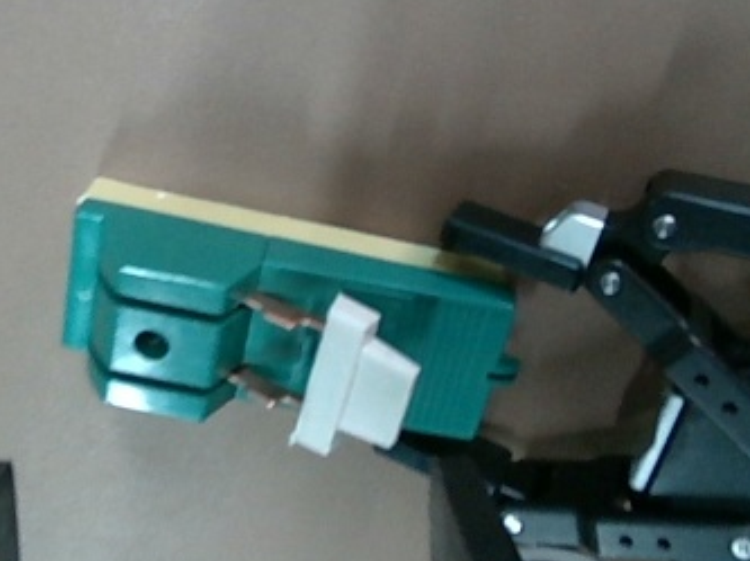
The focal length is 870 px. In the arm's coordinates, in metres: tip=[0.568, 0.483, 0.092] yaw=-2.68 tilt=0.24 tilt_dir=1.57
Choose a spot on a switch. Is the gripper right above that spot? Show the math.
Switch: pixel (280, 323)
Where the gripper would land: (268, 340)
Error right in the image: about 0.004 m
Error up in the image: about 0.010 m
Image right, in the arm's axes = (cos(yaw), sin(yaw)) = (cos(-2.68), sin(-2.68)) = (-0.895, -0.445)
Image up, in the arm's axes = (-sin(yaw), cos(yaw)) = (0.445, -0.895)
Move = error right * image right + error up * image up = 0.004 * (-0.895, -0.445) + 0.010 * (0.445, -0.895) = (0.001, -0.011) m
Goal = tip + move = (0.568, 0.483) + (0.001, -0.011) = (0.569, 0.472) m
Length of the move = sqrt(0.001^2 + (-0.011)^2) = 0.011 m
Lined up (within 0.02 m)? 0.011 < 0.02, so yes
